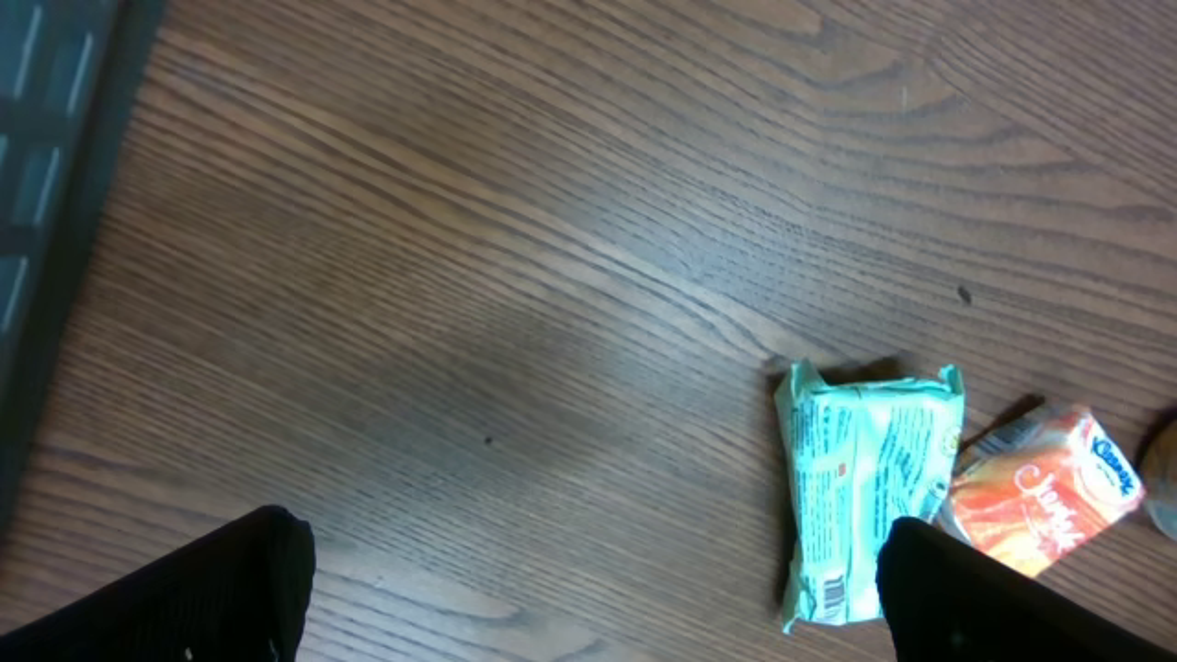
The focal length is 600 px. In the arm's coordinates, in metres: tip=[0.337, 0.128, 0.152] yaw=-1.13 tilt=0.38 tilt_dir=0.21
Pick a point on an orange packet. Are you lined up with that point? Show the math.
Orange packet: pixel (1049, 486)
Where the gripper would land: (554, 379)
Error right in the picture ≈ 0.203 m
Error up in the picture ≈ -0.041 m
Picture right, in the arm's axes = (cos(yaw), sin(yaw)) = (cos(-1.13), sin(-1.13)) = (0.427, -0.904)
Picture up, in the arm's axes = (-sin(yaw), cos(yaw)) = (0.904, 0.427)
Move = error right × picture right + error up × picture up = 0.203 × (0.427, -0.904) + (-0.041) × (0.904, 0.427) = (0.050, -0.201) m
New position = tip + move = (0.337, 0.128) + (0.050, -0.201) = (0.387, -0.073) m
Distance to move = √(0.050² + (-0.201)²) = 0.207 m
Lined up (within 0.02 m)? 0.207 ≥ 0.02, so no
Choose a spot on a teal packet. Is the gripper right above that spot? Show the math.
Teal packet: pixel (872, 431)
Where the gripper would land: (554, 379)
Error right in the picture ≈ 0.122 m
Error up in the picture ≈ -0.016 m
Picture right, in the arm's axes = (cos(yaw), sin(yaw)) = (cos(-1.13), sin(-1.13)) = (0.427, -0.904)
Picture up, in the arm's axes = (-sin(yaw), cos(yaw)) = (0.904, 0.427)
Move = error right × picture right + error up × picture up = 0.122 × (0.427, -0.904) + (-0.016) × (0.904, 0.427) = (0.038, -0.117) m
New position = tip + move = (0.337, 0.128) + (0.038, -0.117) = (0.375, 0.011) m
Distance to move = √(0.038² + (-0.117)²) = 0.123 m
Lined up (within 0.02 m)? 0.123 ≥ 0.02, so no
